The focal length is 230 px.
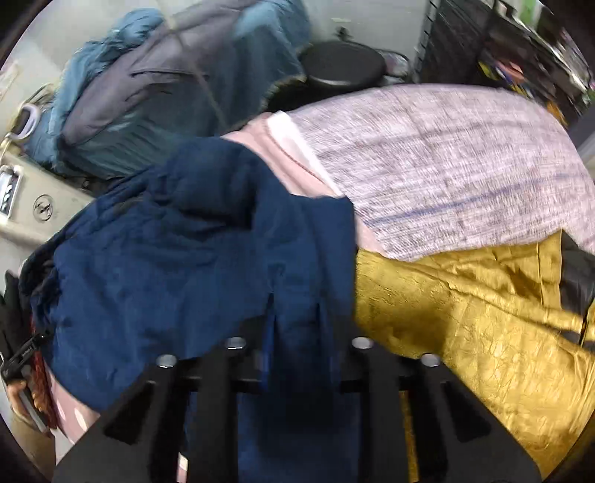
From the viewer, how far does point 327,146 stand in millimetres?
221

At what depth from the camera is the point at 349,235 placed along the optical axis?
0.518ft

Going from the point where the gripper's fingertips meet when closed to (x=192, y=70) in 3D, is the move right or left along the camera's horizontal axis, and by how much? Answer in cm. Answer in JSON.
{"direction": "left", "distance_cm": 23.4}

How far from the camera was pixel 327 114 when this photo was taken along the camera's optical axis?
232 millimetres

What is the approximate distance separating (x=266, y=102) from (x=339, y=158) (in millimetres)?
537

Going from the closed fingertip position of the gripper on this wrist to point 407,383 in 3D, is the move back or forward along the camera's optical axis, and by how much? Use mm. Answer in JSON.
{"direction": "back", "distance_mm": 64}

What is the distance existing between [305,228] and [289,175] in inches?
3.81

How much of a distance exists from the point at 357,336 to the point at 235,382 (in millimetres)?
50

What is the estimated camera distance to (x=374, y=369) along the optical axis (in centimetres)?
6.4

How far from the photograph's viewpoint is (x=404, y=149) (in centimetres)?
19.7

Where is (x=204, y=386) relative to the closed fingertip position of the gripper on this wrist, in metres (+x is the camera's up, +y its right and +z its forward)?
(-0.008, -0.029, -0.072)

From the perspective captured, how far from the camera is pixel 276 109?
651 millimetres

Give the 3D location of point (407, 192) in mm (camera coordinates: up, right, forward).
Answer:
(47, 105, 188)

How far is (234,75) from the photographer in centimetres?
45.4

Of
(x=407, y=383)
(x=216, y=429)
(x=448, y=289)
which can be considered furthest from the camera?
(x=448, y=289)

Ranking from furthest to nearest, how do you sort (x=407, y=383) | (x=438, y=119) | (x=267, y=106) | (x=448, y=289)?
(x=267, y=106)
(x=438, y=119)
(x=448, y=289)
(x=407, y=383)

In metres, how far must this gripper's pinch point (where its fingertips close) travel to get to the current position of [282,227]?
0.057

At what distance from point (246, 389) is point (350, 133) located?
23.8 cm

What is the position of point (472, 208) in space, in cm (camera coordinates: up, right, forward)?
(3.3, 16.7, 16.3)

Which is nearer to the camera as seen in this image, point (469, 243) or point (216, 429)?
point (216, 429)

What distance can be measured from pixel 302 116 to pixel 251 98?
1.437ft

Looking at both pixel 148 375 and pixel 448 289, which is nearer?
pixel 148 375

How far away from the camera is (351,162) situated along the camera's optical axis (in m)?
0.210

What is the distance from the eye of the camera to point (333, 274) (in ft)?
0.478

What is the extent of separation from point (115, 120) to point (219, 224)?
0.798 meters

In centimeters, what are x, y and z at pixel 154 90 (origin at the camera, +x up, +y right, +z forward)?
(40.6, -36.9, 41.6)

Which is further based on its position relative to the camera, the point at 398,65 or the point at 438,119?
the point at 398,65
